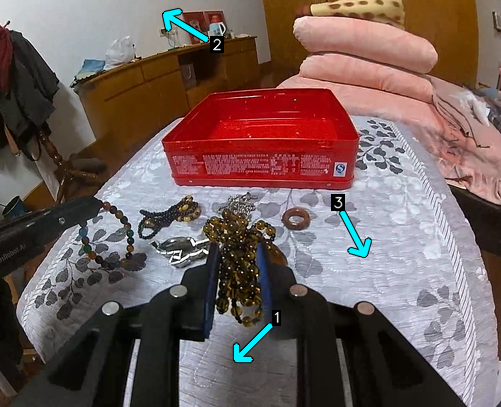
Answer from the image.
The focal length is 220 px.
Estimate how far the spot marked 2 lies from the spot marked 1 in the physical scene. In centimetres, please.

267.5 cm

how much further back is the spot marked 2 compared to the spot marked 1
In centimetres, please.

143.3 cm

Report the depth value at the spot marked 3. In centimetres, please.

19.0 cm

